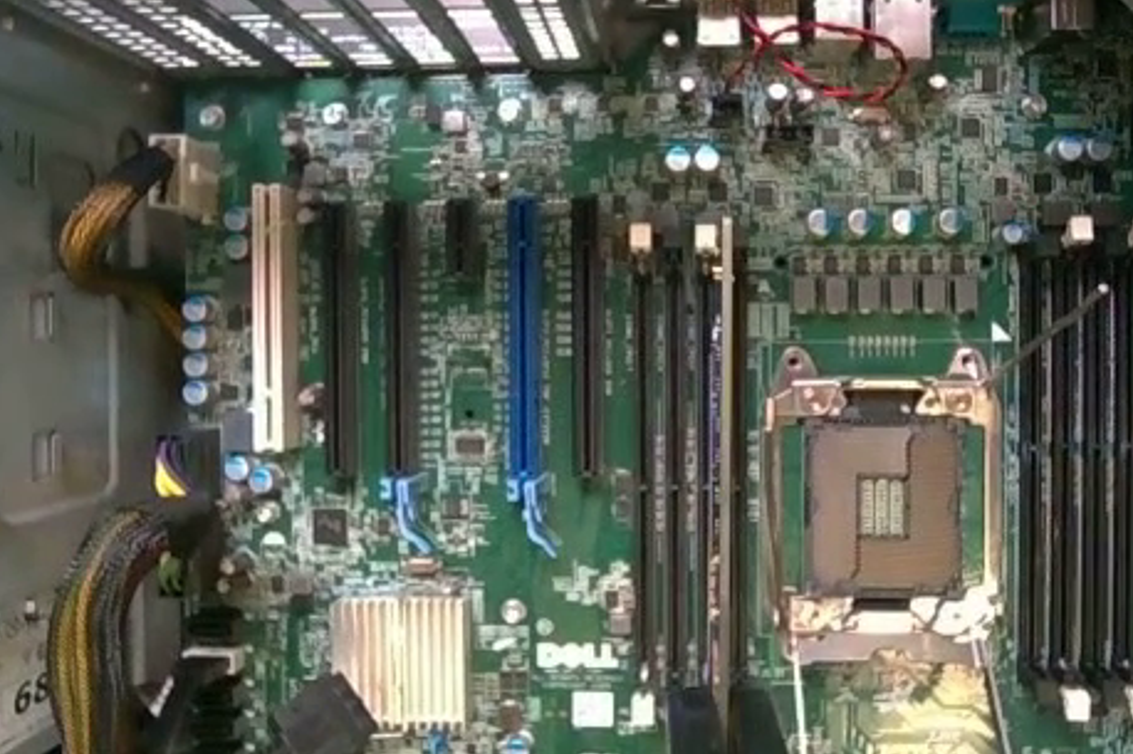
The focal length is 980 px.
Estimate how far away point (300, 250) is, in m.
0.322
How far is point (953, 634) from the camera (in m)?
0.314
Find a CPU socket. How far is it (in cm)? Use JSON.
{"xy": [881, 505], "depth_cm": 31.7}
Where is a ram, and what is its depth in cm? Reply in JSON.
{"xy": [723, 443], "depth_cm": 31.8}
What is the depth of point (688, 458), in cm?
31.9
